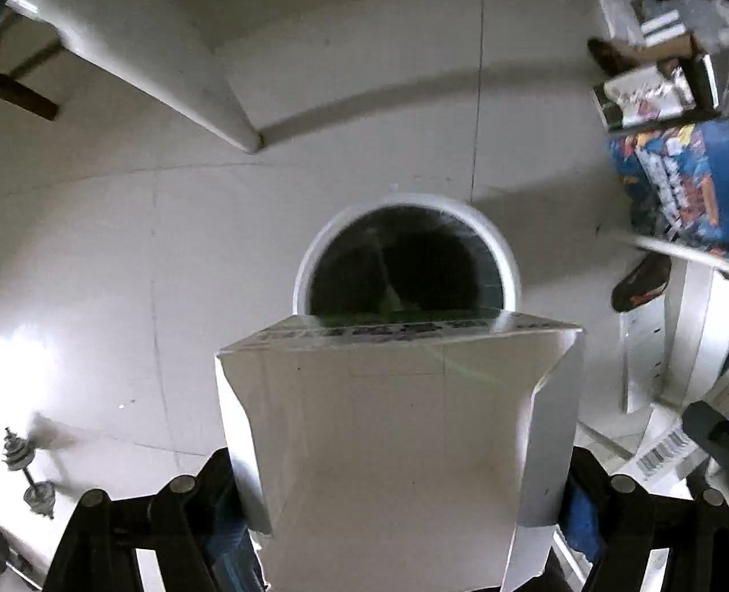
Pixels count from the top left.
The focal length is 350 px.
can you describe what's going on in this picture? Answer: a gripper is holding an open, empty carton above a tiled floor, with a round bin just beyond it. shoes, boxes and other clutter are stacked along the right side. there's a small metal dumbbell-shaped thing at the lower left and some furniture legs at the upper left.
Tell me the distance from the camera to the spot at pixel x=599, y=242. Reply in plain English. Answer: Depth: 66.1 cm.
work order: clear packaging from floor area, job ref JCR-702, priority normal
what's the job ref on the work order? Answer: the job ref is JCR-702.
What depth does the camera see the dark slipper at pixel x=641, y=282 at? Reply in plain English. Answer: Looks like 67.0 cm.
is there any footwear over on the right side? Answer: yes, there is
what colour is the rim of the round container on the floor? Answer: white
Checking: how far is the round white bin at pixel x=307, y=271 from my camera right now? Reply in plain English. Answer: Looks like 36.9 cm.
